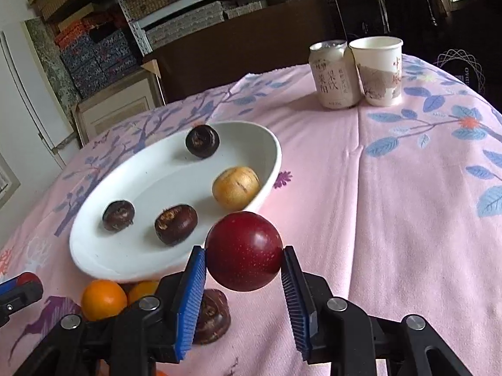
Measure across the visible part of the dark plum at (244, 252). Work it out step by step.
Actual size ≈ 3.9 cm
Opposite edges: (239, 212), (249, 291)
Size in the image = √((249 - 239)² + (291 - 212)²) = 80 px
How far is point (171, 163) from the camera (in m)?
0.374
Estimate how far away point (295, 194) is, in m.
0.249
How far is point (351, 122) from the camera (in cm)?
31.3
